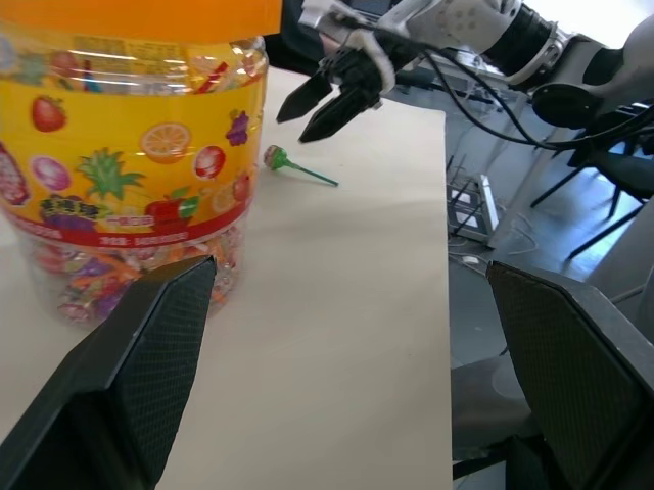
> how much behind the spot at (568, 314) is the spot at (143, 138)
Reply in plain English.
9.2 cm, approximately.
> what depth is the spot at (416, 439) at
Reply in plain English.
Its depth is about 22.3 cm.
> Which of the spot at (27, 425) and the spot at (308, 83) is the camera farther from? Reply in plain English.
The spot at (308, 83) is the farther one.
> How far is the spot at (411, 227) from me, looking through this camera? Reply in plain English.
Approximately 40.4 cm.
> distance camera the spot at (92, 83)
Reply in plain English.
About 14.6 cm from the camera.
